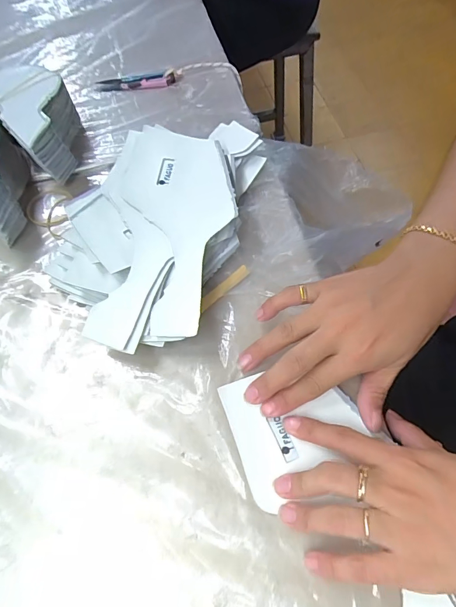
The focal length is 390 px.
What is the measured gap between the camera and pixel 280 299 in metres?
0.31

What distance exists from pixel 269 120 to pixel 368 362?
4.352ft

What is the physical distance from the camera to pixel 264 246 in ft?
1.21

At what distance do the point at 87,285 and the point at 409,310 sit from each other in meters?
0.26

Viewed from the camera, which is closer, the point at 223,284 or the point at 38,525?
the point at 38,525

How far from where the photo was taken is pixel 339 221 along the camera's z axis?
50.7cm

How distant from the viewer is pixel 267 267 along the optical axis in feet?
1.17

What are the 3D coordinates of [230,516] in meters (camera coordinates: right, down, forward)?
(0.001, 0.148, 0.268)

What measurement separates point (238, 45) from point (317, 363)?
83.0 cm

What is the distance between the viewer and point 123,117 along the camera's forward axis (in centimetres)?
46.2

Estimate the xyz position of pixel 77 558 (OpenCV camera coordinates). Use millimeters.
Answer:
(-101, 172, 261)

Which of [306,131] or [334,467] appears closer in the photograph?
[334,467]

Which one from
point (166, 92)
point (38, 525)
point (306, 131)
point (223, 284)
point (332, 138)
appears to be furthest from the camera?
point (332, 138)

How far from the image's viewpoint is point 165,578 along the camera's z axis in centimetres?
25.1

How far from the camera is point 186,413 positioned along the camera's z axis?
30.1 centimetres

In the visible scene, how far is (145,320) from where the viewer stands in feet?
1.02

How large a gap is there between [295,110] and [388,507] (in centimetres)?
162.4

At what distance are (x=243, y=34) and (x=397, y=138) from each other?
3.030 ft

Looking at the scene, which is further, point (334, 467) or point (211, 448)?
point (211, 448)

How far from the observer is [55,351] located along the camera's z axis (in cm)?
32.7

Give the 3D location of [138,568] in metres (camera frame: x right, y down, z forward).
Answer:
(-0.059, 0.175, 0.256)

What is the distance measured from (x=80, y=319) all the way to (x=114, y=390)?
7.3 centimetres

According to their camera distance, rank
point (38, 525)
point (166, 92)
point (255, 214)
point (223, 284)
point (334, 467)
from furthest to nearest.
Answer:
point (166, 92) > point (255, 214) > point (223, 284) > point (38, 525) > point (334, 467)
